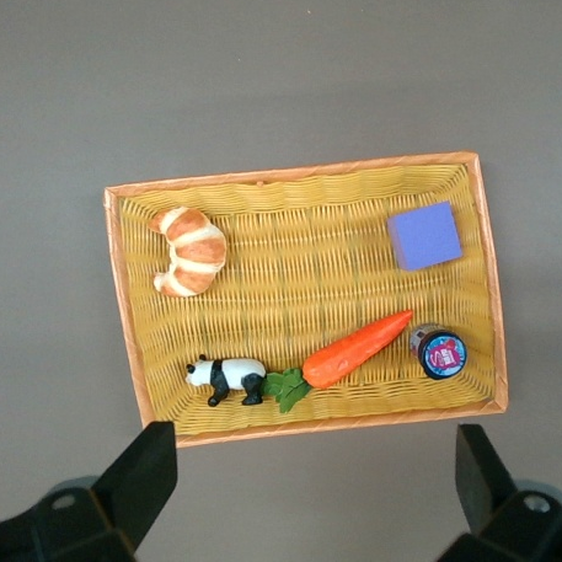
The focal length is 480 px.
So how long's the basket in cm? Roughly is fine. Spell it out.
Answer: Forty centimetres.
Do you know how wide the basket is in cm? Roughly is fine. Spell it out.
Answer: Twenty-eight centimetres.
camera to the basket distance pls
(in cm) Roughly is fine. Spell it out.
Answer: Fifty-six centimetres.
